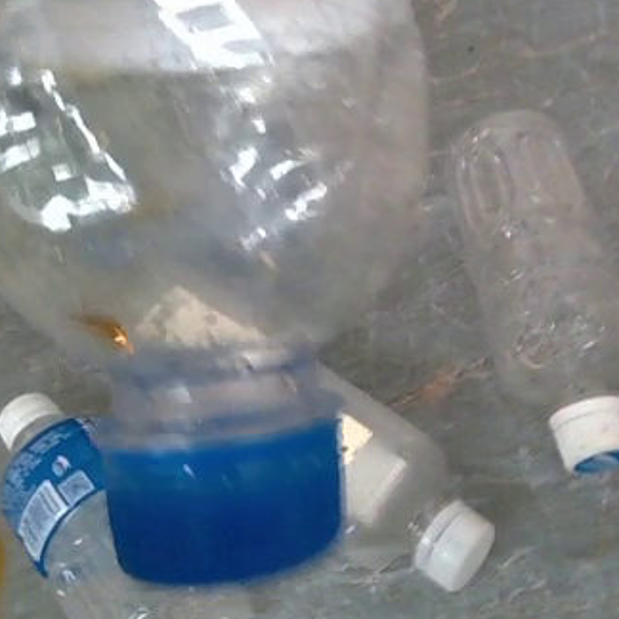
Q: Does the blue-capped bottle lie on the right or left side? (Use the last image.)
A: Left
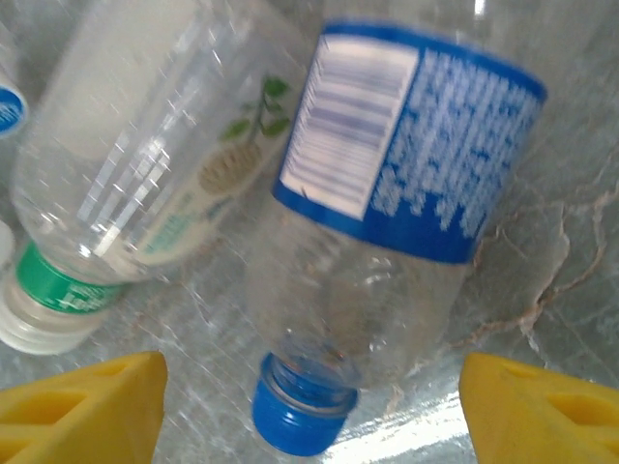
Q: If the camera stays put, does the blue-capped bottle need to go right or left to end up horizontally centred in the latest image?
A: Left
